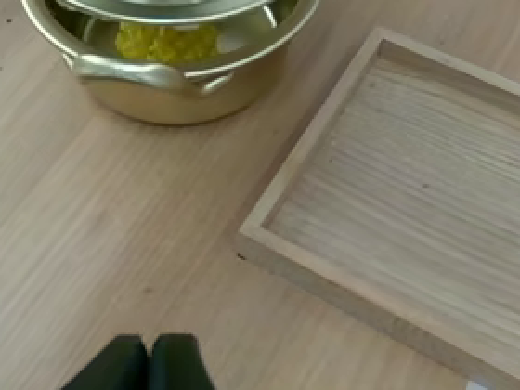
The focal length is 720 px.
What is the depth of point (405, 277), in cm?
35.3
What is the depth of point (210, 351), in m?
0.342
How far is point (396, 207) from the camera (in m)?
0.374
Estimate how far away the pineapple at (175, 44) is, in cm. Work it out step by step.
Actual size ≈ 5.3 cm
Edges: (115, 43), (218, 46)
Size in pixels = sqrt((218 - 115)^2 + (46 - 43)^2) = 103 px
Distance = focal length * actual size / size in pixels = 720 * 5.3 / 103 = 37.0 cm
